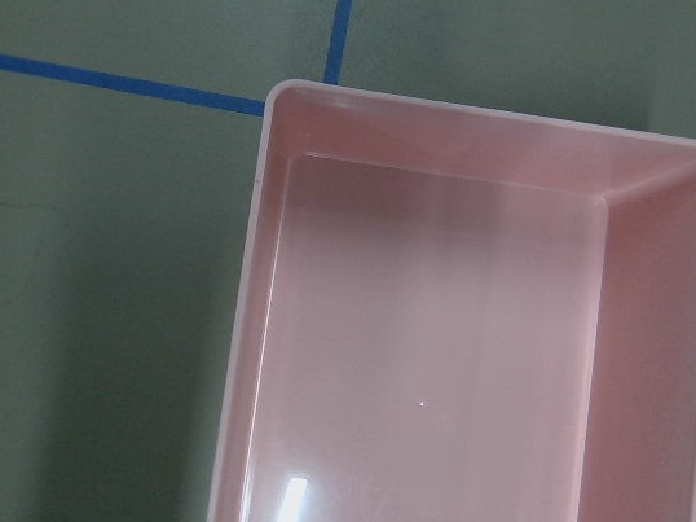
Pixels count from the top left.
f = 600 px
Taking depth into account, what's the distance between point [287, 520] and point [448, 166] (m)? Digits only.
0.250

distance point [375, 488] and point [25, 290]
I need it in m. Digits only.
0.261

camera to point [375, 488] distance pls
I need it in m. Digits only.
0.386

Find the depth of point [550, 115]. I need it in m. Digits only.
0.420

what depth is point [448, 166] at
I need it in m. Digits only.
0.393

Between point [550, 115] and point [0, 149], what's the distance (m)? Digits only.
0.370

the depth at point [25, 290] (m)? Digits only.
0.380

